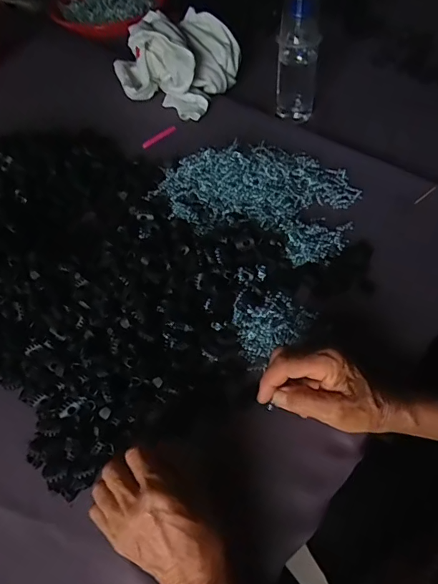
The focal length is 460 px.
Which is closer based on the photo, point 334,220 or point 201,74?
point 334,220

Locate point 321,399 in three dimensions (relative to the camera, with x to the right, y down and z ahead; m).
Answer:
(0.084, 0.088, 0.372)

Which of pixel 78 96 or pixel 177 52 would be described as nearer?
pixel 177 52

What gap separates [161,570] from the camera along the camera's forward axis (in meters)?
0.318

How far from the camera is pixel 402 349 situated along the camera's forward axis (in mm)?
479

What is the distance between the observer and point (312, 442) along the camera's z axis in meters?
0.415

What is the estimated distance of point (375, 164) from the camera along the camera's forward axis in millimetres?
660

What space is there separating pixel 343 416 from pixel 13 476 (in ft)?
0.979

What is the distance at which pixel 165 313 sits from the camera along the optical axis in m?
0.480

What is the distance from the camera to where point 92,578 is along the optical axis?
0.360m

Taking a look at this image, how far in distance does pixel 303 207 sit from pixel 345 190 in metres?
0.067

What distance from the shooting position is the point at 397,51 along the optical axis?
2.868ft

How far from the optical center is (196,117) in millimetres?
731

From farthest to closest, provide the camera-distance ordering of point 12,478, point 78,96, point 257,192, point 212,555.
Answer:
1. point 78,96
2. point 257,192
3. point 12,478
4. point 212,555

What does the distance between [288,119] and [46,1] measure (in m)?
0.729

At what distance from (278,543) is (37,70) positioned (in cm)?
104.9

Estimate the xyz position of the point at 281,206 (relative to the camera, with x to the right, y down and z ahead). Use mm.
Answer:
(80, -109, 582)

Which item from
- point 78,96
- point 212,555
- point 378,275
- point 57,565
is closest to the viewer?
point 212,555

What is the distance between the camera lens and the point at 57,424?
1.377 feet

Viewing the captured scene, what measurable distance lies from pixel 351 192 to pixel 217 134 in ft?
0.763

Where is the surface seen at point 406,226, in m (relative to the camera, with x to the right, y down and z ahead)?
(0.254, -0.089, 0.615)

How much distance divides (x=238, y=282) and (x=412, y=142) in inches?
19.29

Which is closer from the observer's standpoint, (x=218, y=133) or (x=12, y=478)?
(x=12, y=478)
